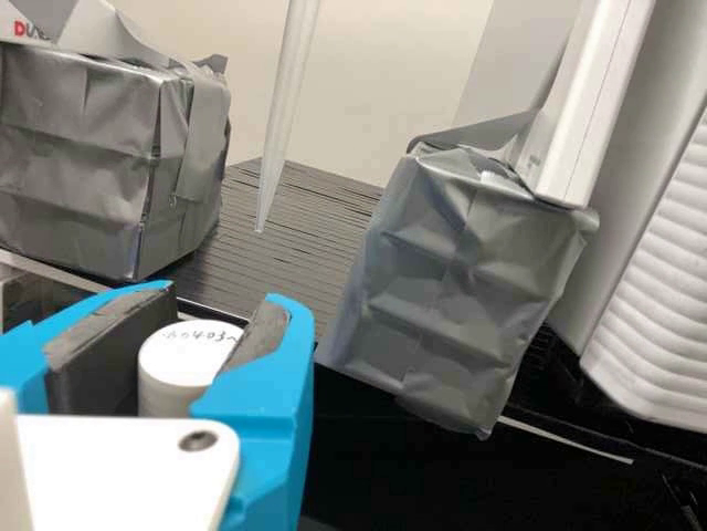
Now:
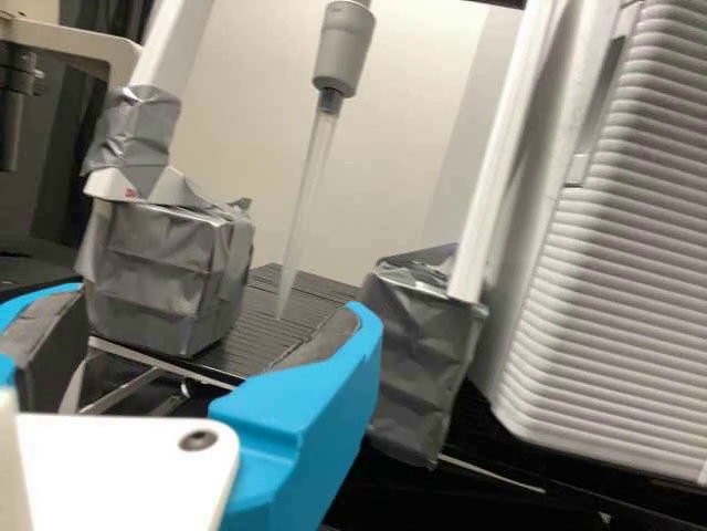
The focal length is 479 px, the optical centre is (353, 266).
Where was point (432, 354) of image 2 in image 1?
[499, 286]
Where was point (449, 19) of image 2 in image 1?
out of view
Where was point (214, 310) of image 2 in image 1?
[176, 214]
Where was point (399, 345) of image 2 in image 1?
[446, 272]
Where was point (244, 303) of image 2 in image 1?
[226, 204]
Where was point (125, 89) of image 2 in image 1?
out of view
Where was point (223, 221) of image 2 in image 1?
[174, 78]
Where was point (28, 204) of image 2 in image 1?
out of view
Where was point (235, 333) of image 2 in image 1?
[216, 245]
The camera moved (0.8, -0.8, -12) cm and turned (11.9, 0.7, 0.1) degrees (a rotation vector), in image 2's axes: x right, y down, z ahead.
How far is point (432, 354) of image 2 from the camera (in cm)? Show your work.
Same point in image 1: (499, 286)
Lens distortion: small
Without the rotation = (499, 286) rotated by (-11.9, -0.7, -0.1) degrees = (497, 387)
Disparity in x = 497 - 432 = 65 px
Pixels from centre = 497 - 353 = 144 px
Depth = (focal length * move right - pixels from centre * move ahead) / disparity = (479 * 0.8 - 144 * (-12)) / 65 = (383.2 - (-1728)) / 65 = 2111.2 / 65 = 32.5 cm
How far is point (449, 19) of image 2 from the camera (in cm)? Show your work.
Same point in image 1: out of view, so can't triangulate
Estimated depth ≈ 82.8 cm
